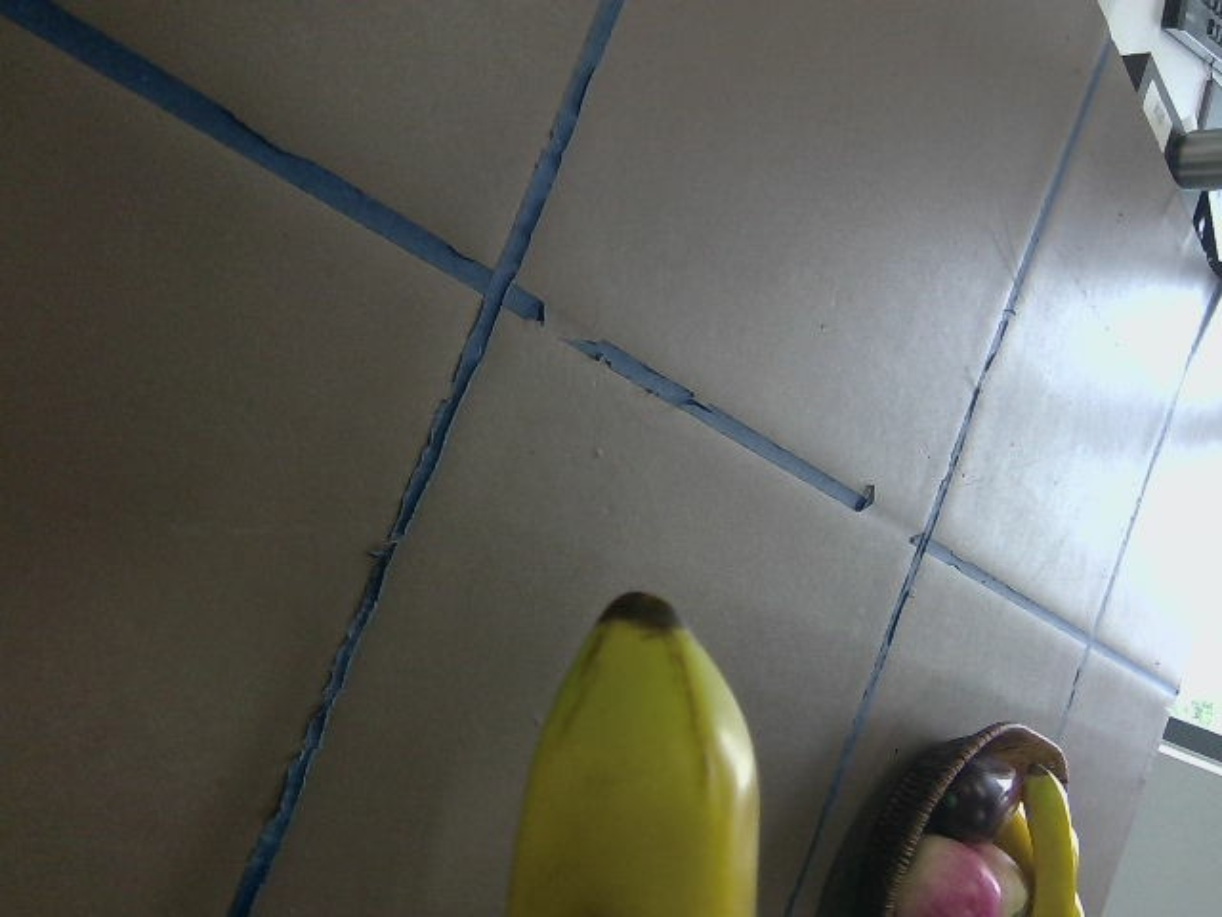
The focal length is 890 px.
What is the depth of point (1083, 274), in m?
0.700
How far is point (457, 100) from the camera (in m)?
0.318
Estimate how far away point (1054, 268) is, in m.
0.664
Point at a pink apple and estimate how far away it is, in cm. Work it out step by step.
Position in the image: (948, 883)
Endpoints: (905, 875), (993, 875)
Size in the image = 993 − 905 = 88 px
Actual size ≈ 6.0 cm
Depth = focal length × actual size / size in the image = 890 × 6.0 / 88 = 60.7 cm
